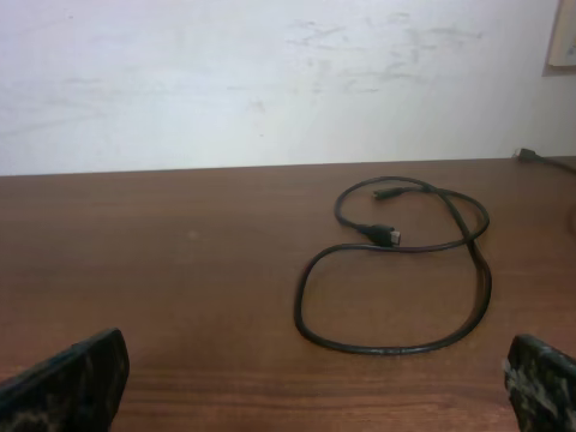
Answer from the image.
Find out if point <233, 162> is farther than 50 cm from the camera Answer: Yes.
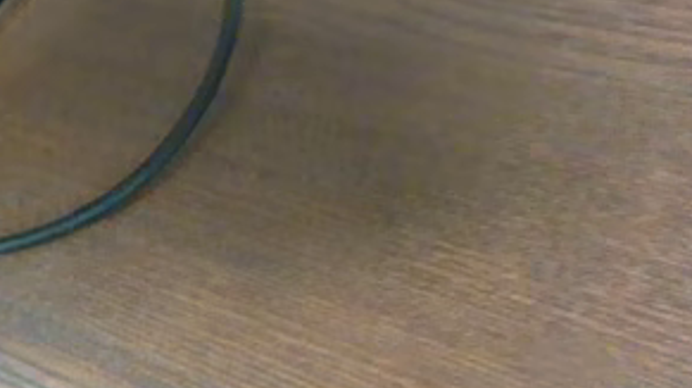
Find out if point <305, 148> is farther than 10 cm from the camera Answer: Yes.
